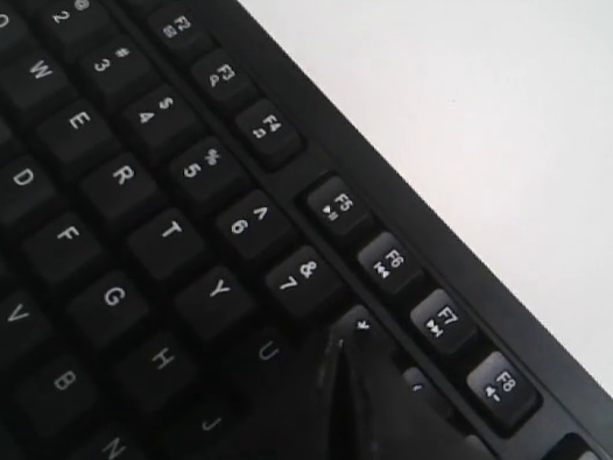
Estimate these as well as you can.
State whether the keyboard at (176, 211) appears left or right of the gripper. Tell me briefly. The answer is left.
Based on the wrist camera, what up or down move of the end effector aligns it with the keyboard? Use m. Tell me briefly. The keyboard is 0.031 meters up.
Forward gap along the gripper's axis between gripper tips and the keyboard? Use m. Tell me briefly. Approximately 0.034 meters.
